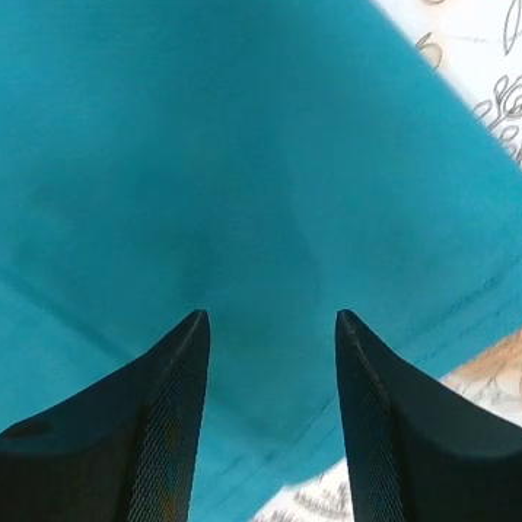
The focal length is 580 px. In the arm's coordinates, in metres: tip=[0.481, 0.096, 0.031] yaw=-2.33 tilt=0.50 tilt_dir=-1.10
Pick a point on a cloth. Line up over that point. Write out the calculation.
Cloth: at (108, 114)
Going straight down, the gripper lands at: (261, 295)
Error right in the image ≈ -0.037 m
Error up in the image ≈ 0.052 m
Image right, in the arm's axes = (cos(yaw), sin(yaw)) = (cos(-2.33), sin(-2.33)) = (-0.688, -0.725)
Image up, in the arm's axes = (-sin(yaw), cos(yaw)) = (0.725, -0.688)
Move = error right * image right + error up * image up = -0.037 * (-0.688, -0.725) + 0.052 * (0.725, -0.688) = (0.063, -0.009) m
Goal = tip + move = (0.481, 0.096) + (0.063, -0.009) = (0.544, 0.087) m
Length of the move = sqrt(0.063^2 + (-0.009)^2) = 0.064 m
Lined up before moving (within 0.02 m)? 0.064 >= 0.02, so no
